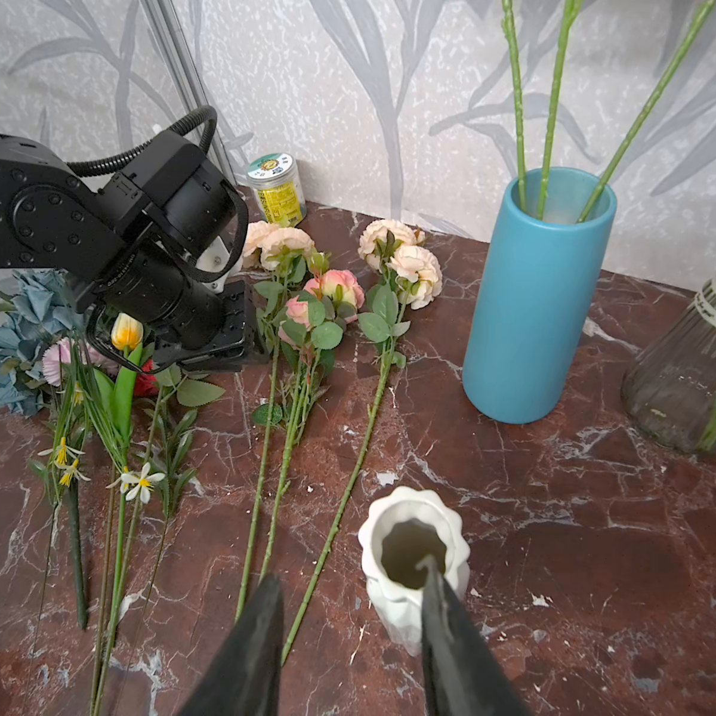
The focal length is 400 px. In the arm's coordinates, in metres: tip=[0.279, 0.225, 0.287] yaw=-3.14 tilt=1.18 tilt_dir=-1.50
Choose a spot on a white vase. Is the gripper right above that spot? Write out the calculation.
White vase: at (389, 604)
Going straight down, the gripper lands at: (412, 689)
Error right in the image ≈ -0.001 m
Error up in the image ≈ 0.022 m
Image right, in the arm's axes = (cos(yaw), sin(yaw)) = (cos(-3.14), sin(-3.14)) = (-1.000, -0.002)
Image up, in the arm's axes = (-sin(yaw), cos(yaw)) = (0.002, -1.000)
Move = error right · image right + error up · image up = -0.001 · (-1.000, -0.002) + 0.022 · (0.002, -1.000) = (0.001, -0.022) m
New position = tip + move = (0.279, 0.225) + (0.001, -0.022) = (0.280, 0.203) m
Length of the move = √(0.001² + (-0.022)²) = 0.022 m
Lined up (within 0.02 m)? 0.022 ≥ 0.02, so no
